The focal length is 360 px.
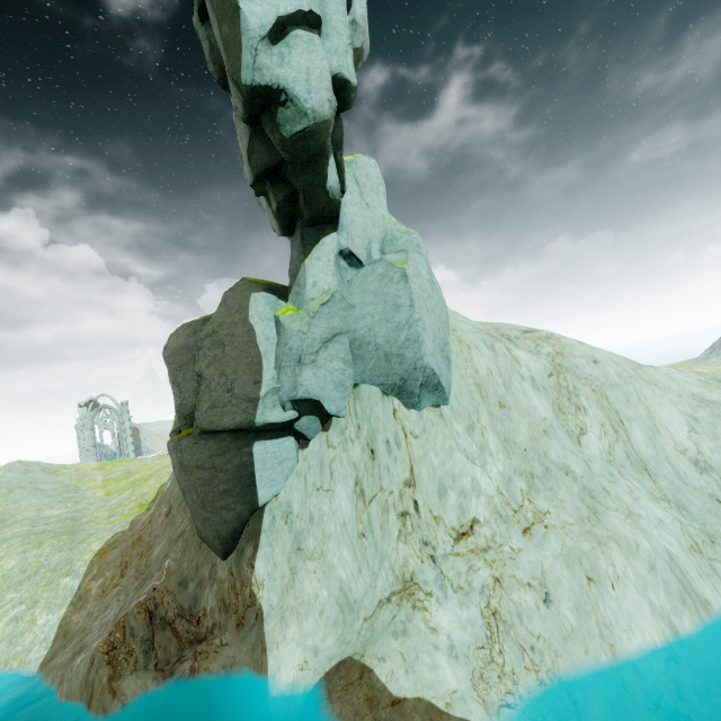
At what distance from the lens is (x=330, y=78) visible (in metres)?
11.8

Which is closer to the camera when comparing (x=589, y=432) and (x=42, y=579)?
(x=589, y=432)

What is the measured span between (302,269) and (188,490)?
10.1m

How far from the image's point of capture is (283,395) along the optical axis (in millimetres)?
14414

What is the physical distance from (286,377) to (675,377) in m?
18.4

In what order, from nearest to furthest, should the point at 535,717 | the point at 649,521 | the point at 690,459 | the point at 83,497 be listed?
the point at 535,717 → the point at 649,521 → the point at 690,459 → the point at 83,497

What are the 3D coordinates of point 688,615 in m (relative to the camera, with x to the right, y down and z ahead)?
(9.79, 7.60, 10.74)

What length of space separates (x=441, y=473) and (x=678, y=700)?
27.0 ft

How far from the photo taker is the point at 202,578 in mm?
14570

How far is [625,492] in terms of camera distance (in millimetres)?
12922

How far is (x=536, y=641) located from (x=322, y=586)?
7027 mm

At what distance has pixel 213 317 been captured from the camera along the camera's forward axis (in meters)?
16.0

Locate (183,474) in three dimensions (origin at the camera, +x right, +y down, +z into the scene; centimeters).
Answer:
(-719, 463, 1461)

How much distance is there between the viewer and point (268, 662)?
1210 centimetres

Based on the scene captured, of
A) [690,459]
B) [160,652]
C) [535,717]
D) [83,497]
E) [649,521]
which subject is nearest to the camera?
[535,717]

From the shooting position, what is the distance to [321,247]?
14.6 meters

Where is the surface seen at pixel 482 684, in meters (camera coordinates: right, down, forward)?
(3.29, 8.71, 9.70)

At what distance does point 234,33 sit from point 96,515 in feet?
97.6

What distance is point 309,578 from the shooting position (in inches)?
525

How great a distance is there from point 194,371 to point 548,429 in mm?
15173

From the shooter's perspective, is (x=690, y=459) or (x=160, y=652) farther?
(x=690, y=459)

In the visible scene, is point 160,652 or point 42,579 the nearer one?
point 160,652

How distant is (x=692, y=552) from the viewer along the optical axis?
1185 centimetres
